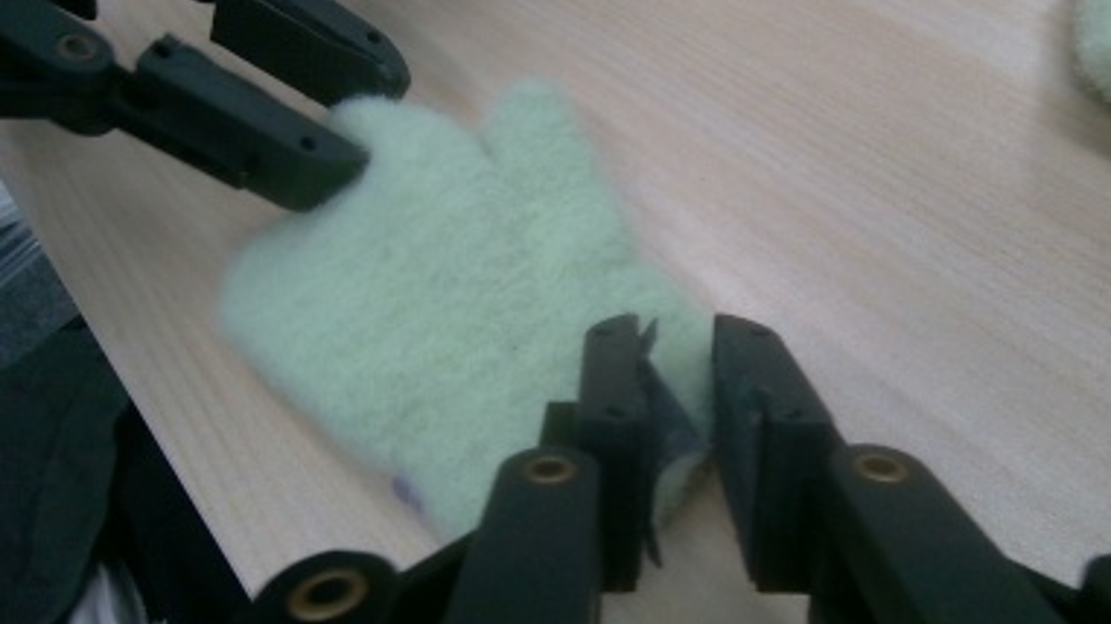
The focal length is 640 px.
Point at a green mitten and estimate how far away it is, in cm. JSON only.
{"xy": [418, 295], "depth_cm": 10.0}
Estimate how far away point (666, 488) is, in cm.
9.5
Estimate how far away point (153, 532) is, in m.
0.218
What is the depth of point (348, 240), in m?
0.109
